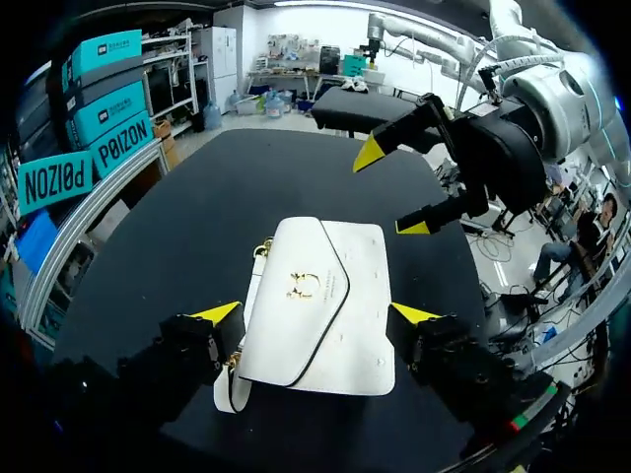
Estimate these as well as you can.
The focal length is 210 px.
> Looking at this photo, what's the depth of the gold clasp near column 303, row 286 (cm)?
19.8 centimetres
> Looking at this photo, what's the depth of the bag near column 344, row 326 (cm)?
17.1 centimetres
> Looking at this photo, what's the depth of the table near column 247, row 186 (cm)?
39.9 centimetres
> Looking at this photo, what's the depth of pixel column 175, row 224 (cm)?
31.6 centimetres
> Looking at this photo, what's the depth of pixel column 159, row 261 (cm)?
25.9 centimetres
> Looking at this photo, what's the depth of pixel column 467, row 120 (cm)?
12.5 centimetres
